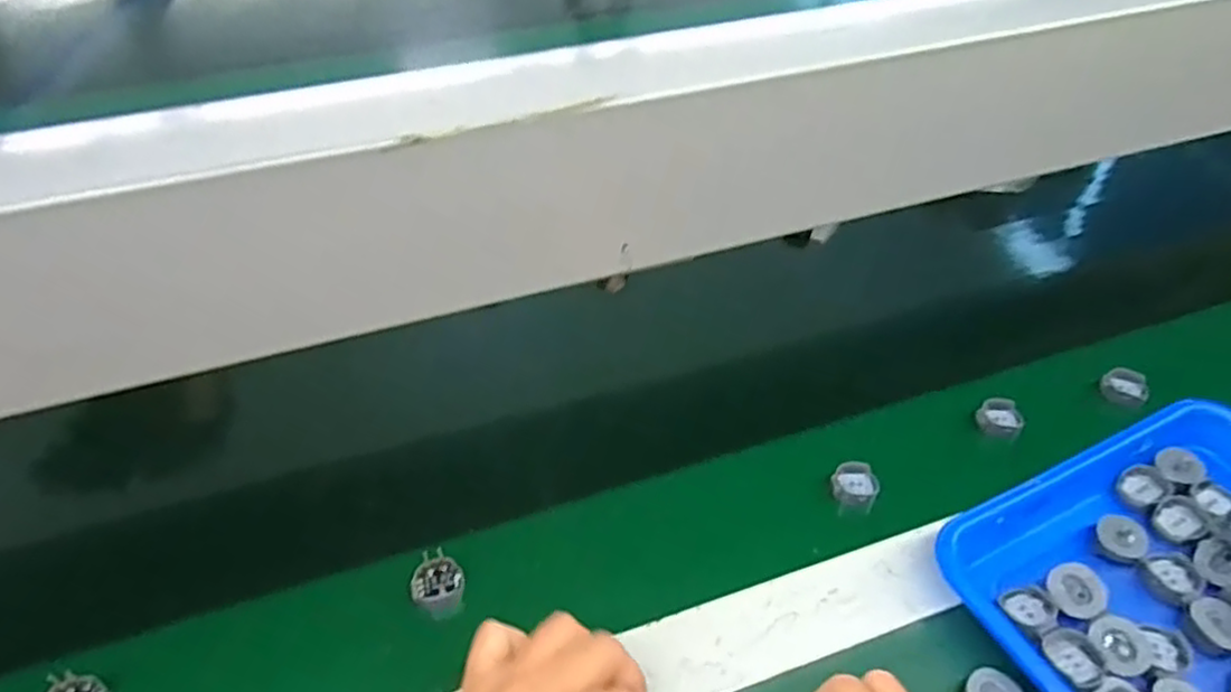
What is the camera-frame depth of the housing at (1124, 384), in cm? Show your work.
Edges: (1098, 387), (1148, 387)
Real span across the view ≈ 3.6 cm
Apparent span = 1148 − 1098 = 50 px
Focal length ≈ 730 px
Distance from the camera = focal length × real span ÷ apparent span = 730 × 3.6 ÷ 50 = 52.6 cm
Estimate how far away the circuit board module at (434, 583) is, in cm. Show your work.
Edges: (439, 546), (439, 619)
Real span across the view ≈ 4.3 cm
Apparent span = 619 − 546 = 73 px
Distance from the camera = focal length × real span ÷ apparent span = 730 × 4.3 ÷ 73 = 43.0 cm
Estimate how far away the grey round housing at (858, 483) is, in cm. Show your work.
Edges: (830, 485), (880, 485)
Real span across the view ≈ 3.2 cm
Apparent span = 880 − 830 = 50 px
Distance from the camera = focal length × real span ÷ apparent span = 730 × 3.2 ÷ 50 = 46.7 cm
